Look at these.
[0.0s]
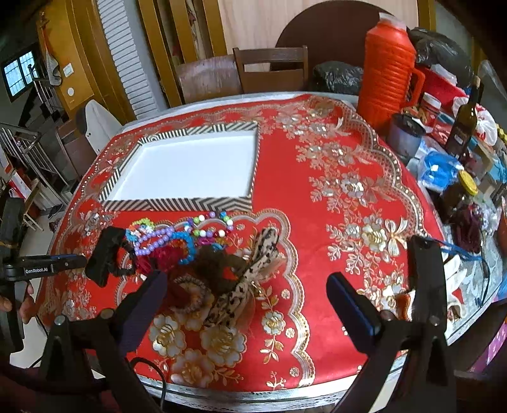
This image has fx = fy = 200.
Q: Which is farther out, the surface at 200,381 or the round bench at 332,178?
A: The round bench at 332,178.
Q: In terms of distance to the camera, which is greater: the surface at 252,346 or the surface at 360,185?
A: The surface at 360,185.
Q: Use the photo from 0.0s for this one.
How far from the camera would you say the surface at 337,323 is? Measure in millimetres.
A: Approx. 194 mm.
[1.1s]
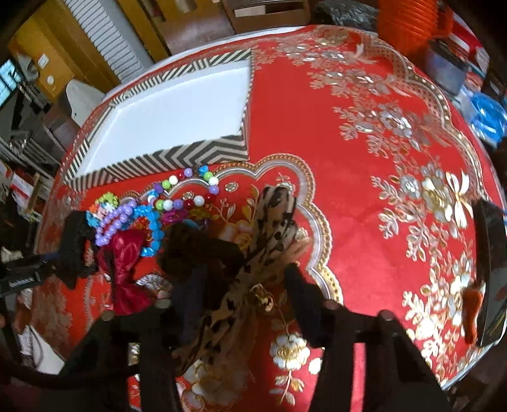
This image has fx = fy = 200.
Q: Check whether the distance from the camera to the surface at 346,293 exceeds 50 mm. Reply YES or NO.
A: YES.
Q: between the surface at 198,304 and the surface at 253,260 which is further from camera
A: The surface at 253,260.
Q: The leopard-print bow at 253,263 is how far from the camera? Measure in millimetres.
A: Approx. 123 mm.
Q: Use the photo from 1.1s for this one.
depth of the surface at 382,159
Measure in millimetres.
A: Approx. 160 mm.
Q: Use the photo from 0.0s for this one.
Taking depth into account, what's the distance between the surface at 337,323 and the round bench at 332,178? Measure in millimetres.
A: Approx. 251 mm.
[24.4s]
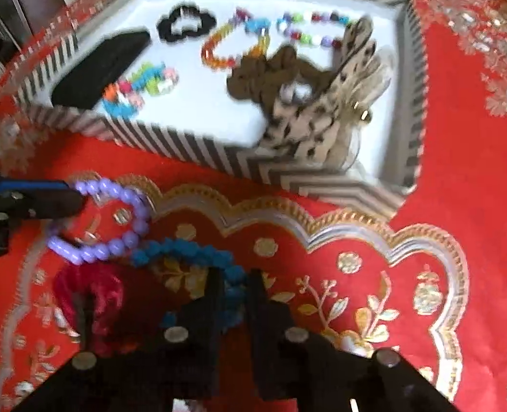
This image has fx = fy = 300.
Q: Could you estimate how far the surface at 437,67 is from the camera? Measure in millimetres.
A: Approx. 203 mm.
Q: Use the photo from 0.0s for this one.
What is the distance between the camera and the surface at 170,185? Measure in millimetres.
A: Approx. 367 mm.
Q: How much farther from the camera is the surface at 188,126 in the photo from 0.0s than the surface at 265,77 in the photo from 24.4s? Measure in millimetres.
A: 334 mm.
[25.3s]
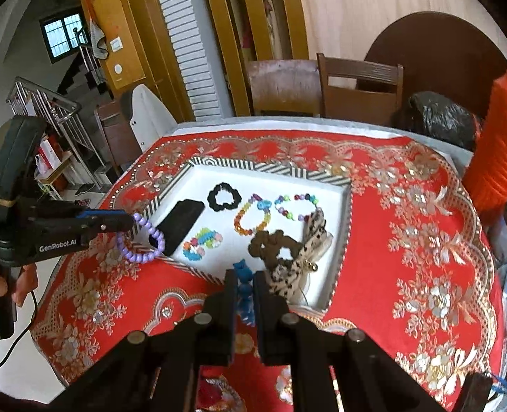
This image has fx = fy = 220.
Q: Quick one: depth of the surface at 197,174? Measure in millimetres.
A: Approx. 465 mm.
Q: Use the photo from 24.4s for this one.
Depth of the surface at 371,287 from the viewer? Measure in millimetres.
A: Approx. 139 mm.
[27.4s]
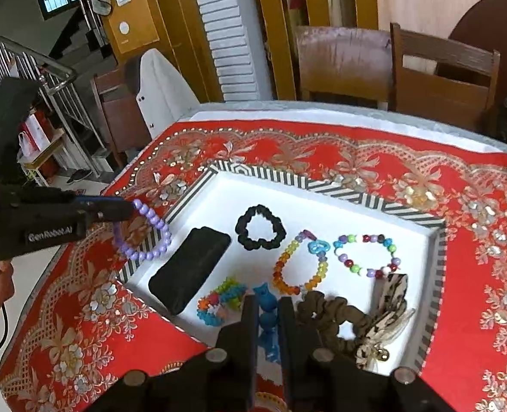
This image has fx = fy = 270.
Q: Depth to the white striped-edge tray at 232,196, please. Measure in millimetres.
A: Approx. 388 mm.
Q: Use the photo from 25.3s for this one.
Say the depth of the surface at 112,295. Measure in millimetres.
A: Approx. 279 mm.
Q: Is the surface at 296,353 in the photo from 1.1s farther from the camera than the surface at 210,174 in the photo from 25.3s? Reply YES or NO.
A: NO.
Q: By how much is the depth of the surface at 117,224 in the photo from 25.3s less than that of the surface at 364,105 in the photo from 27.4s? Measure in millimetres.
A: 727 mm.
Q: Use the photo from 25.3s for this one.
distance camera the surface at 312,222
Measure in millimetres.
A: Approx. 291 mm.
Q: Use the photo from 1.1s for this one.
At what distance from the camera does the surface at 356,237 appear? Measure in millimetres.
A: Approx. 136 mm.
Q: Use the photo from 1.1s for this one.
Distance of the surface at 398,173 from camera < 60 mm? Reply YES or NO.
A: NO.
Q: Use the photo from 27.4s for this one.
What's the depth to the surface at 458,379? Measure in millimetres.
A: Approx. 155 mm.
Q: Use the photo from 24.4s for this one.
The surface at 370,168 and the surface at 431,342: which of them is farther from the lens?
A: The surface at 370,168.
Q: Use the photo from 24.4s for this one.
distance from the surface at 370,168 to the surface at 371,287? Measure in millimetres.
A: Approx. 69 mm.
